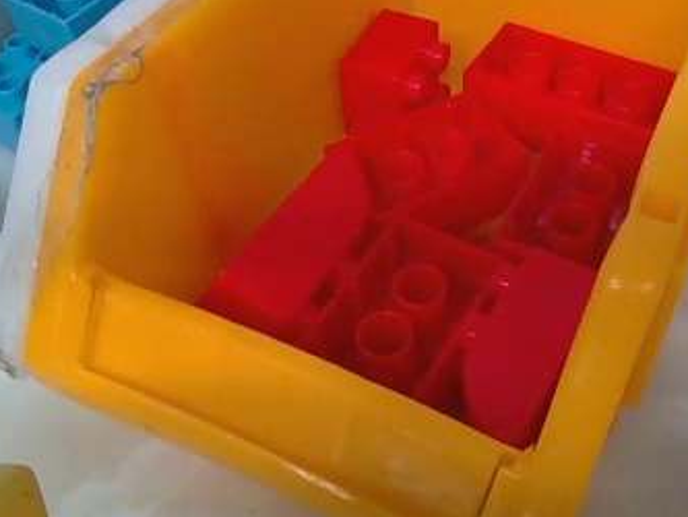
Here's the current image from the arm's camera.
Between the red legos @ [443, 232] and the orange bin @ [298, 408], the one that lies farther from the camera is the red legos.
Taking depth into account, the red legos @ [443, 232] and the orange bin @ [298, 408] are 7 cm apart.
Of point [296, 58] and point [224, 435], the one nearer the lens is point [224, 435].
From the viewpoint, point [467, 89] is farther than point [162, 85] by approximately 6 cm.
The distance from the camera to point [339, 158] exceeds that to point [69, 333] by 3 cm.
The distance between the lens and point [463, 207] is 22 cm.
